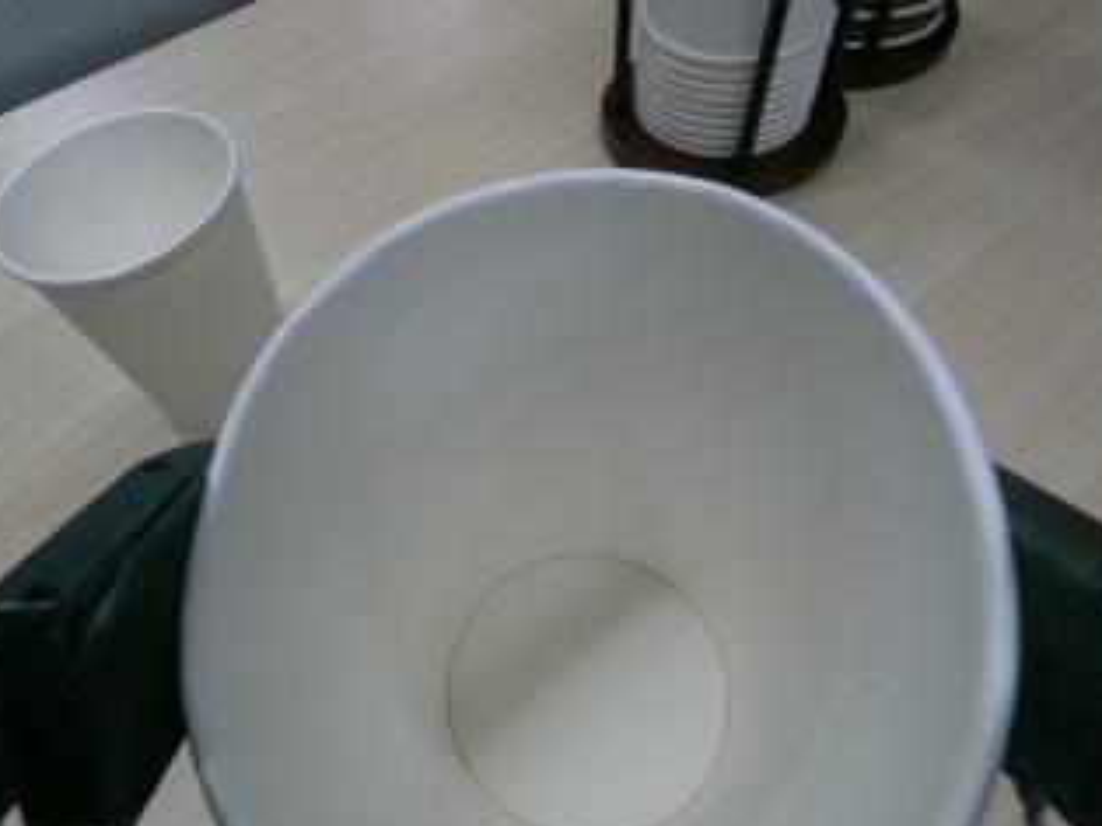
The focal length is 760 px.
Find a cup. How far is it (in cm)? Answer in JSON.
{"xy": [120, 215], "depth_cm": 24.9}
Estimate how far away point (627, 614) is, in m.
0.16
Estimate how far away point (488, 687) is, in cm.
15.5
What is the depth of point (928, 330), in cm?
27.1
